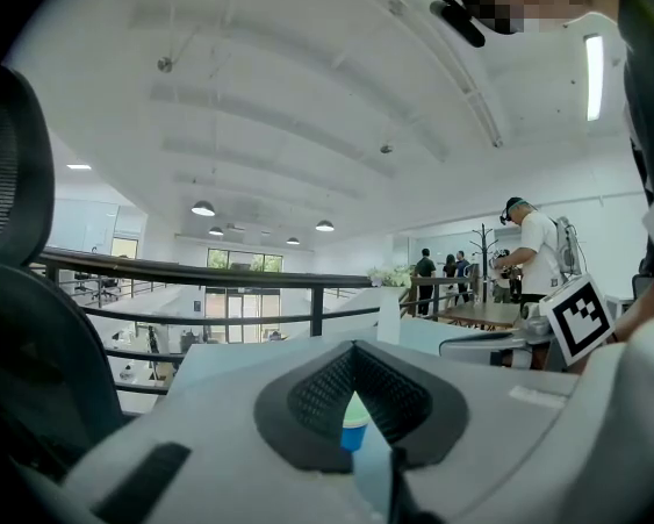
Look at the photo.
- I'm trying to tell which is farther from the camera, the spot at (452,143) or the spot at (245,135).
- The spot at (245,135).
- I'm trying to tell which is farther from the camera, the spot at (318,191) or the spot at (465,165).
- The spot at (318,191).
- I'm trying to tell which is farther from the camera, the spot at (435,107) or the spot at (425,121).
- The spot at (425,121).
